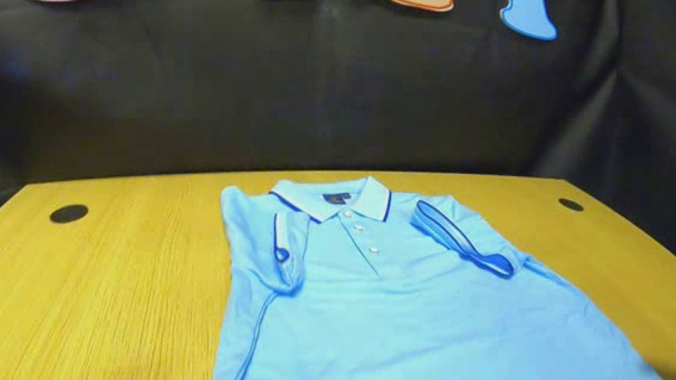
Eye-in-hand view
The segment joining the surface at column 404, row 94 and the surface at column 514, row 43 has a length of 0.280 metres.
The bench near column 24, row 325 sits 0.217 metres from the camera.
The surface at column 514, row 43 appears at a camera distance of 0.630 metres.
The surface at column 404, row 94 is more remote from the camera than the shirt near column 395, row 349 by 0.352 metres.
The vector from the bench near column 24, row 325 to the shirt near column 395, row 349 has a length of 0.307 metres.
